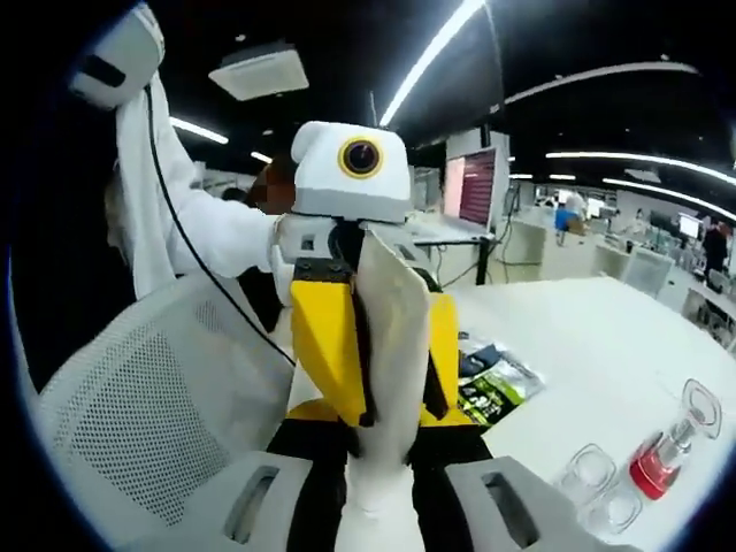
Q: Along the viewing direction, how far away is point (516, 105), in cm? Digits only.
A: 271.4
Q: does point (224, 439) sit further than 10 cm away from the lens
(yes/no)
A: Yes
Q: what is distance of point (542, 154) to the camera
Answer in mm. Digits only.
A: 3781
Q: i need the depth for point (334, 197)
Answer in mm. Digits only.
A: 144
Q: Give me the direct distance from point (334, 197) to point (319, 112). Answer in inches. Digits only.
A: 154.6
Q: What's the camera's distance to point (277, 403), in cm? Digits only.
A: 25.6
